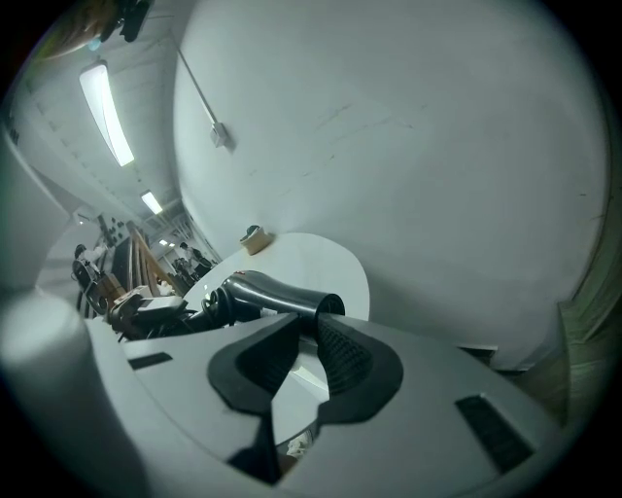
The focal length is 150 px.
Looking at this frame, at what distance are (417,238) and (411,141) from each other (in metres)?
0.23

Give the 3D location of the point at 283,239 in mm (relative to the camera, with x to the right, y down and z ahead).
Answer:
(-118, -23, 623)

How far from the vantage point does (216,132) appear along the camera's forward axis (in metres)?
0.50

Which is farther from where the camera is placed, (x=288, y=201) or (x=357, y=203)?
(x=288, y=201)

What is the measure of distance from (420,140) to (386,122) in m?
0.08

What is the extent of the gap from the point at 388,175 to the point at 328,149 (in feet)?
0.55

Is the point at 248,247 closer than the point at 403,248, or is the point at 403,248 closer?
the point at 403,248

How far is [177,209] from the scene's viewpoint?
3.12 metres

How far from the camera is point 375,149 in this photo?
277mm

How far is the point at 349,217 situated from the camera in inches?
16.91

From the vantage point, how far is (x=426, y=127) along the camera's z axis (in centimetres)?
18.9

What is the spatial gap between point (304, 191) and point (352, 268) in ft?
1.13

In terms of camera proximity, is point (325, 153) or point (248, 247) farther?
point (248, 247)

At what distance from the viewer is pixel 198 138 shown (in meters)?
0.71

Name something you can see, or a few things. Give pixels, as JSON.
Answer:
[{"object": "dryer", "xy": [267, 292]}]

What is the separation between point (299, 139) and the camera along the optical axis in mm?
372

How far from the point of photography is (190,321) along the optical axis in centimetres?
14.0

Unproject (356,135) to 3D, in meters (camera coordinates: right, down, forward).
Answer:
(0.104, -0.251, 0.283)
